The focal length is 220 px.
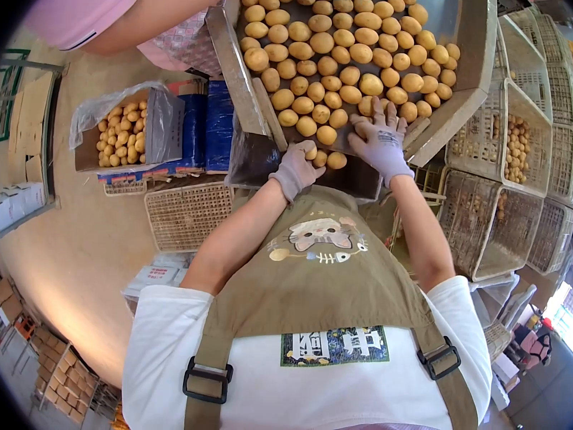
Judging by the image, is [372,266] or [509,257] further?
[509,257]

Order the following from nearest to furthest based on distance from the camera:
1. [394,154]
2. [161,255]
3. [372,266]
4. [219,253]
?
[372,266], [219,253], [394,154], [161,255]

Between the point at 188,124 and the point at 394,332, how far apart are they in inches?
38.53

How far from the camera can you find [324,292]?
8.28 inches

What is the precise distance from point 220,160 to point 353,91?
58.0cm

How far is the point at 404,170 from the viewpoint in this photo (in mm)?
345

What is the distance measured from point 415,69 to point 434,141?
18.9 cm

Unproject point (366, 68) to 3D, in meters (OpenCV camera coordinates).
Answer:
(0.166, -0.318, 0.379)

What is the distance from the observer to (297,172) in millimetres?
409

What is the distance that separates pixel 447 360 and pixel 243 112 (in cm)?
44.8

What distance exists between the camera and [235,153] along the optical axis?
0.512 meters

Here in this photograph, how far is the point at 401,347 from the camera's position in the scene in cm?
16.5

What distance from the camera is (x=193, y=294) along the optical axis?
247 millimetres

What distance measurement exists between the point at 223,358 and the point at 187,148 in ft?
2.906

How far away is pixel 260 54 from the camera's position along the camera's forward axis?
32.1 centimetres

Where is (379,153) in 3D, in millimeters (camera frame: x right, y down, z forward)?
(169, -112, 367)

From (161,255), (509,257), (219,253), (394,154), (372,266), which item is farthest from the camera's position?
(161,255)

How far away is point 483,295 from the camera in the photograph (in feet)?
2.376

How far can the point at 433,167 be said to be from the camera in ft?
2.579

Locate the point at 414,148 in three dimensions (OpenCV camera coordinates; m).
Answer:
(0.265, -0.141, 0.393)

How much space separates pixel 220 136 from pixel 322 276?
74.5 cm

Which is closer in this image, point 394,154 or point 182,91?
point 394,154

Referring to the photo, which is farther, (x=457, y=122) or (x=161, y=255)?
(x=161, y=255)
